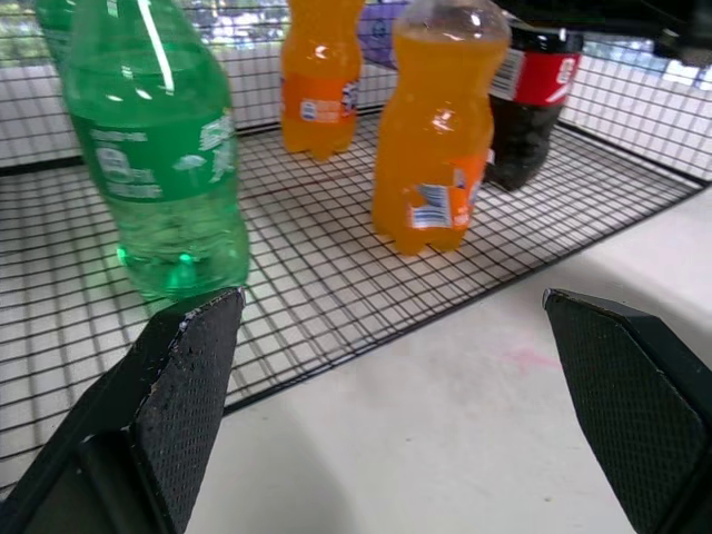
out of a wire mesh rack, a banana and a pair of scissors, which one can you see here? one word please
rack
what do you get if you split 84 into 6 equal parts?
each part would be 14.
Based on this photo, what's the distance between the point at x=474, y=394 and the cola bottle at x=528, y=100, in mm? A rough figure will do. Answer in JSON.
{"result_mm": 207}
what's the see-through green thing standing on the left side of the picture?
a green plastic soda bottle
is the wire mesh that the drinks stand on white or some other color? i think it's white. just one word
black
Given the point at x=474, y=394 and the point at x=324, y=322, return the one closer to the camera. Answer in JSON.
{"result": "point at x=474, y=394"}
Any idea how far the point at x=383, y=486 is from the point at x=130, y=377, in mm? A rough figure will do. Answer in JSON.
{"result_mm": 124}
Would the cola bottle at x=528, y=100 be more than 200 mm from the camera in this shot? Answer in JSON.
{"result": true}
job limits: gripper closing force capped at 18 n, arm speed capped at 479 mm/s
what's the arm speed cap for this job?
the arm speed is capped at 479 mm/s.
